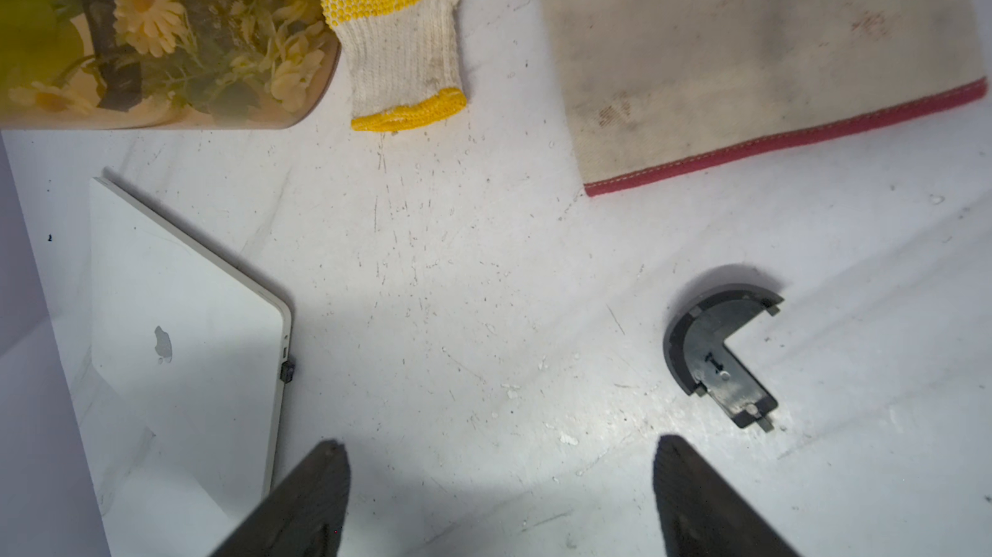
Lining up with the red hem @ (968,93) — what's the left/right and up/down move for the gripper? Use mm.
Answer:
146 to the right and 63 up
What's the forward offset of the red hem @ (968,93) from the fingertips along the tool axis? Use mm.
Answer:
71
